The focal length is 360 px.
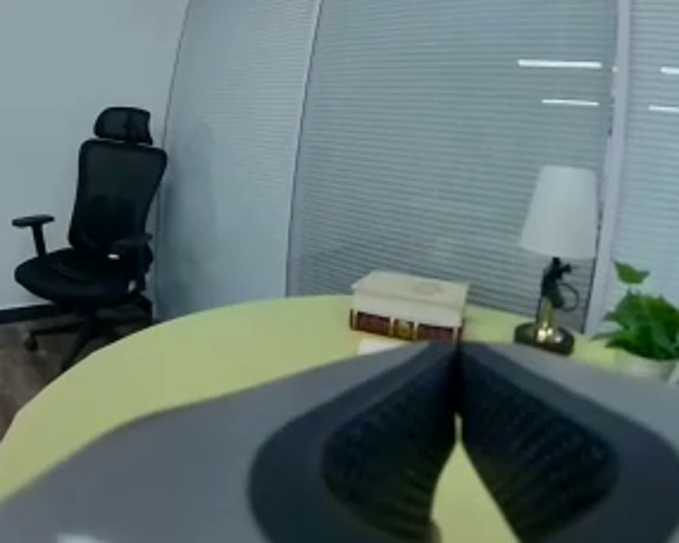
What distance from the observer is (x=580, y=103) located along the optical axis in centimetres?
70.6

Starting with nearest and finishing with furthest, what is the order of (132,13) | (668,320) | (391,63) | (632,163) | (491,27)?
(668,320) < (632,163) < (491,27) < (391,63) < (132,13)

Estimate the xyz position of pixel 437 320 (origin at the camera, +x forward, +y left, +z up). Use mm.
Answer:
(673, -177, -96)

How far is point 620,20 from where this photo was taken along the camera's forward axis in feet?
1.851

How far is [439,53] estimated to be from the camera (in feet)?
2.996

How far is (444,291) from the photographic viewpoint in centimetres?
72.8

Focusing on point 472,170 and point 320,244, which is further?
point 320,244

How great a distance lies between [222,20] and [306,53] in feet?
2.278

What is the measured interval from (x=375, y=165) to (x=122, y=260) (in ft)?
4.648

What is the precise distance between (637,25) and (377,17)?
841 millimetres

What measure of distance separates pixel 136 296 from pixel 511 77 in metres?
1.939

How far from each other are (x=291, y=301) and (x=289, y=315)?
0.257 ft

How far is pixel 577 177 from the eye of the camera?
54.1 cm

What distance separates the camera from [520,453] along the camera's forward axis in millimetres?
82

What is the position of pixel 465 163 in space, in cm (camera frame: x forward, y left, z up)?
(94.3, -35.3, 30.1)

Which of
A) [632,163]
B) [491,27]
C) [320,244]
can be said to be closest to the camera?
[632,163]

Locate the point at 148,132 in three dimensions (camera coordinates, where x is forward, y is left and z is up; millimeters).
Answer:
(1751, 1013, 648)

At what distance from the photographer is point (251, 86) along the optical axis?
4.741 feet

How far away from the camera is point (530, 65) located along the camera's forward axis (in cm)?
76.0

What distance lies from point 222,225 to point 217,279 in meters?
0.265

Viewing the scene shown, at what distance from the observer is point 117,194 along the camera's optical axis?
5.795 feet

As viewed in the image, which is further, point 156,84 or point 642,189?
point 156,84

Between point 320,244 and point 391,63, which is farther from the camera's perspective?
point 320,244
